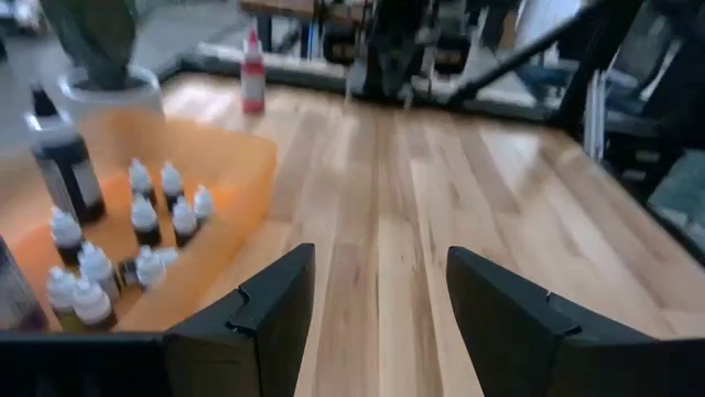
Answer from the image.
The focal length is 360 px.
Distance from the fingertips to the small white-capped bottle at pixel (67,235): 262 mm.
